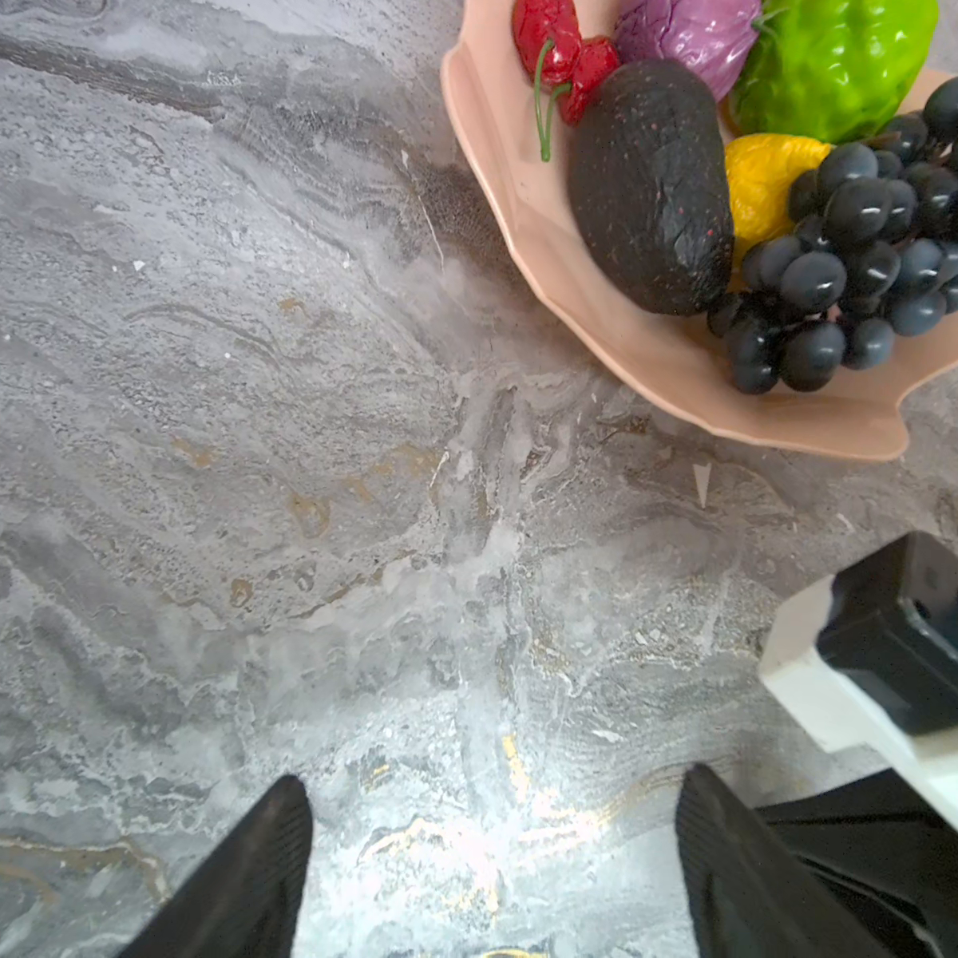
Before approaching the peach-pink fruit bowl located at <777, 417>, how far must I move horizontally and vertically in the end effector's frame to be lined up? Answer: Shift 111 mm right and 20 mm up.
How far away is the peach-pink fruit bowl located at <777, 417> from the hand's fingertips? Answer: It measures 175 mm.
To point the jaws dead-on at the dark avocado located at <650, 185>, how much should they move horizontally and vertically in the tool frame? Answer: It's 60 mm right and 94 mm up.
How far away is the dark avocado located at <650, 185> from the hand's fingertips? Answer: It measures 195 mm.
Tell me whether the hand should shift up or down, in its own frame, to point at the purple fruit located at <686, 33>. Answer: Move the gripper up.
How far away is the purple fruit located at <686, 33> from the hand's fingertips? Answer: It measures 253 mm.
